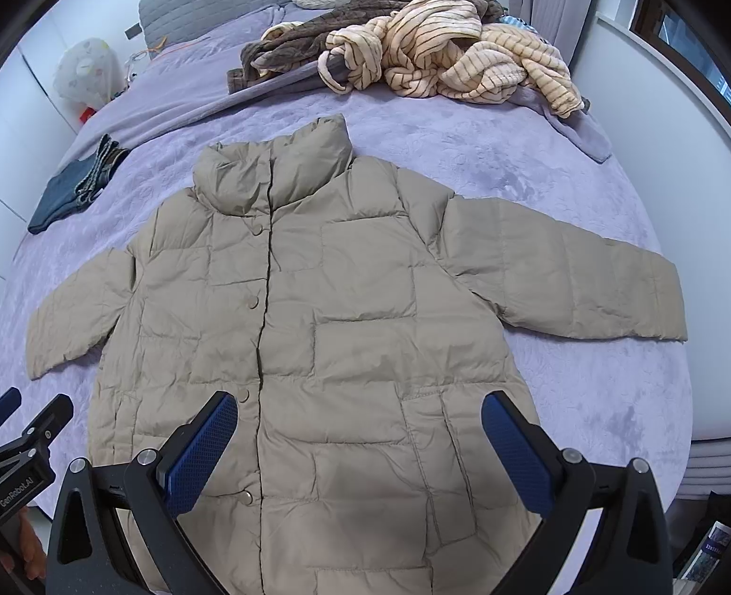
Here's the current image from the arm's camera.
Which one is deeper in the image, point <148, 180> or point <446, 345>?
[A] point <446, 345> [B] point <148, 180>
[B] point <148, 180>

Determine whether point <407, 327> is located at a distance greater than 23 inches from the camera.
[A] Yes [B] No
[B] No

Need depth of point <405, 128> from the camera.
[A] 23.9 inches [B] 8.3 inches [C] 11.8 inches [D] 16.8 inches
[D] 16.8 inches

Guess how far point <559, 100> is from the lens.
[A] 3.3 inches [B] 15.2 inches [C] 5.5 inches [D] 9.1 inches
[B] 15.2 inches

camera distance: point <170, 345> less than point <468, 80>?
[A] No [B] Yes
[B] Yes

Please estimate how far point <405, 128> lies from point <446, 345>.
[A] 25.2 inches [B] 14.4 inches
[B] 14.4 inches

